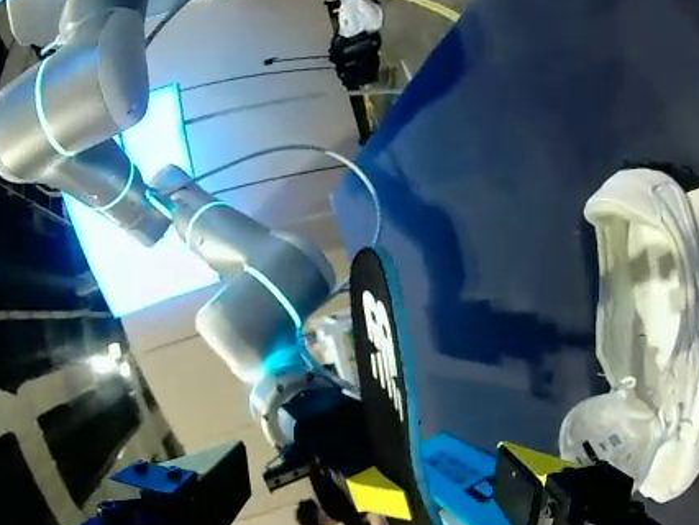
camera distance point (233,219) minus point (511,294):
7.6 cm.
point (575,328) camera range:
31.6 cm.
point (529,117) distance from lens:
31.7 cm.
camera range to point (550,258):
33.7 cm.
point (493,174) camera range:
39.6 cm.
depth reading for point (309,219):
219.7 cm.
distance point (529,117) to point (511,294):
22.3 cm.
